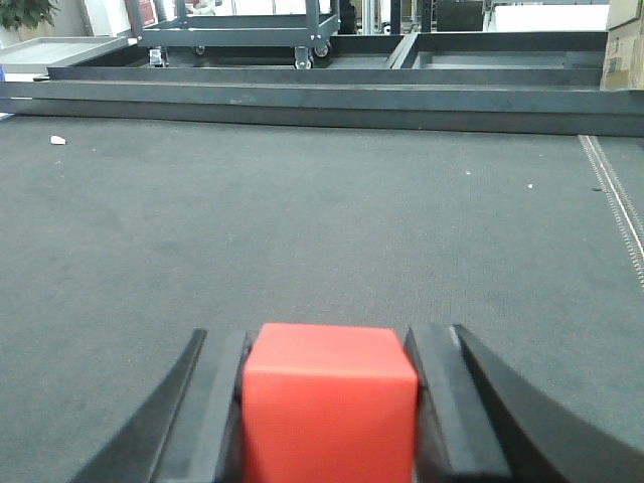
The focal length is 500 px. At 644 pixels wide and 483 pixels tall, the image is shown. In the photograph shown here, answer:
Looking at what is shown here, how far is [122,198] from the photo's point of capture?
783mm

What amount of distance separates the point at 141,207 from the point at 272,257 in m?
0.26

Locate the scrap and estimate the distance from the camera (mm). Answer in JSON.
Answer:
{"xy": [56, 140], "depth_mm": 1014}

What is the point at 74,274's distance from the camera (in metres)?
0.62

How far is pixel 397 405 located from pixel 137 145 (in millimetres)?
972

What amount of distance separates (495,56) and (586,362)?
4.709 feet

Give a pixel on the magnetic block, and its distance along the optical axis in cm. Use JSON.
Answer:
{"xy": [330, 404], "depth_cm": 9.2}

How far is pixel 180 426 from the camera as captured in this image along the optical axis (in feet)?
0.26

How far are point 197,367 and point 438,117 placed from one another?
89.1 centimetres

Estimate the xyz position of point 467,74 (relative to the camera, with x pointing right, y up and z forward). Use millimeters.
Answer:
(324, 332, 1107)

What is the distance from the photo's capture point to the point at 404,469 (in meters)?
0.10

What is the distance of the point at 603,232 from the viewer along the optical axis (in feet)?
2.04

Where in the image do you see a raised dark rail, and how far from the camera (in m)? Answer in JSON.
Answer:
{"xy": [322, 96], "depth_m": 0.959}

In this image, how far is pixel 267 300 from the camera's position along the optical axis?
1.814 ft

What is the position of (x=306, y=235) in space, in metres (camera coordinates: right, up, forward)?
(-0.020, -0.015, 0.659)

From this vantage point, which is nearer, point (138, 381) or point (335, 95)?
point (138, 381)

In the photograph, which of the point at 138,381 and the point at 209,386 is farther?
the point at 138,381

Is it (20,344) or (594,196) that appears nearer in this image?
(20,344)

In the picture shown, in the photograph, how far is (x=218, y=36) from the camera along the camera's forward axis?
1680 millimetres

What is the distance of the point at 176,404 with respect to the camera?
8.6cm
